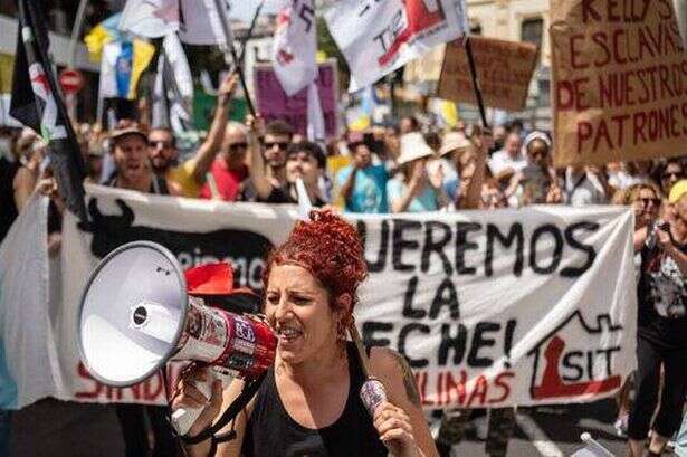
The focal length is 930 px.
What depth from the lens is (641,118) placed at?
4773 millimetres

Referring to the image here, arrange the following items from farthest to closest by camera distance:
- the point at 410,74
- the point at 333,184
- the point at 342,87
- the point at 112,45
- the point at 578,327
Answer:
1. the point at 410,74
2. the point at 342,87
3. the point at 112,45
4. the point at 333,184
5. the point at 578,327

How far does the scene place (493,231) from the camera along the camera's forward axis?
4613 millimetres

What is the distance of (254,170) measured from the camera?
482 centimetres

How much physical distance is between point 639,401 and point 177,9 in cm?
312

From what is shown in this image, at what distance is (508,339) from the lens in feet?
15.1

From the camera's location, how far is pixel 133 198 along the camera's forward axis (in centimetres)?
449

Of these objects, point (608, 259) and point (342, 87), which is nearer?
point (608, 259)

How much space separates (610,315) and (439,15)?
68.4 inches

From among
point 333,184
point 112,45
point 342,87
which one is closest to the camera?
point 333,184

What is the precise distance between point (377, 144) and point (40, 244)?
5923mm

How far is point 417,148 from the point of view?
5.46m

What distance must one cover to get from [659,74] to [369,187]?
9.20 ft

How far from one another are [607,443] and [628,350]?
0.88 meters

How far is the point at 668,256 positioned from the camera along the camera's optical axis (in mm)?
4492

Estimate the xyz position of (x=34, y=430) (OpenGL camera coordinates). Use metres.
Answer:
(-1.82, -1.19, -5.46)

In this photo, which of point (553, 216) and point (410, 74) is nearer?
point (553, 216)

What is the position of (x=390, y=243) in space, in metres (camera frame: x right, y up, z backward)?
(0.23, -0.07, -4.61)

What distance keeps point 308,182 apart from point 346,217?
49 cm

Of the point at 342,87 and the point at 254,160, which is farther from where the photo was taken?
the point at 342,87

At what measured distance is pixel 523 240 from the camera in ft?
15.1

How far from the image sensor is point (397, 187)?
7523 millimetres

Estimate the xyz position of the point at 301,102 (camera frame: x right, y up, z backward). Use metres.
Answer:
(-0.34, 1.02, -7.46)
